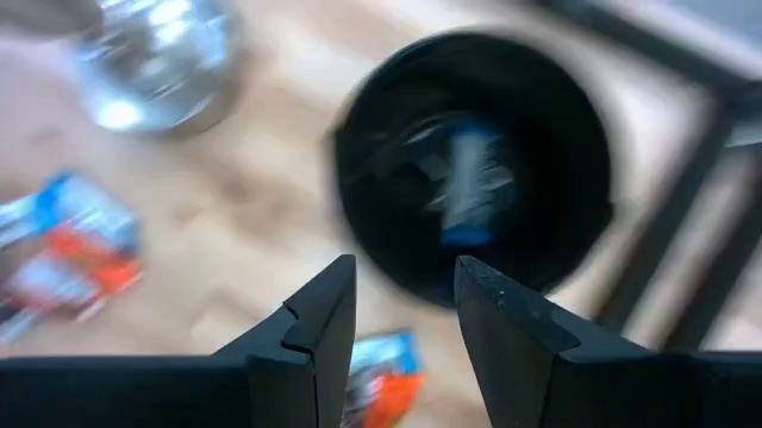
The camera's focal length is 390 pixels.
Distance of the black cup near column 478, row 167 from the lens?
The estimated depth of the black cup near column 478, row 167 from the camera is 291 mm.
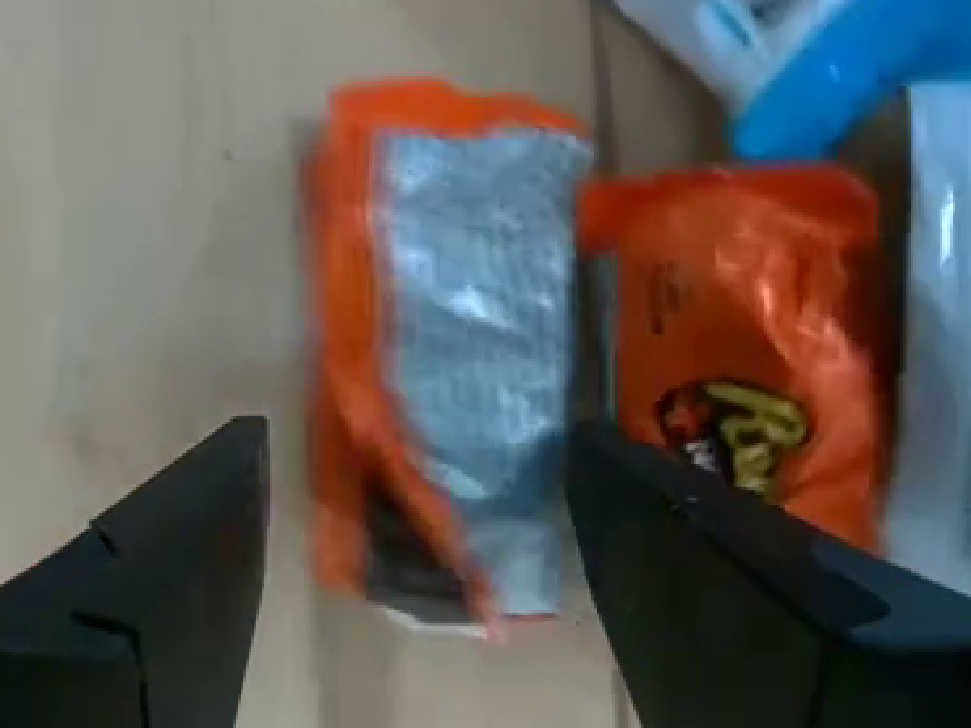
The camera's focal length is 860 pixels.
Distance of the orange candy near column 433, row 352 from the lens?
The estimated depth of the orange candy near column 433, row 352 from the camera is 107 mm.
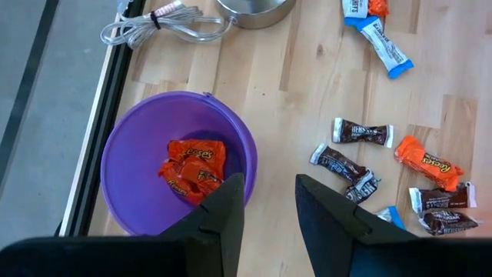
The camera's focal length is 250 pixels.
Distance of the purple cup near column 138, row 154 from the lens?
The estimated depth of the purple cup near column 138, row 154 from the camera is 283 mm.
